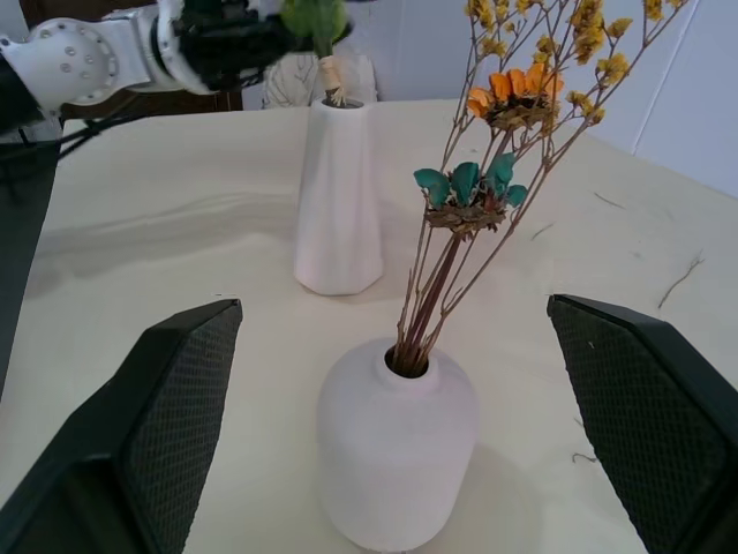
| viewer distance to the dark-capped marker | dark-capped marker not visible |
| measured depth of the yellow bouquet located at (507, 128) | 184 millimetres |
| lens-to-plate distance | plate not visible |
| squat vase pixel | (398, 456) |
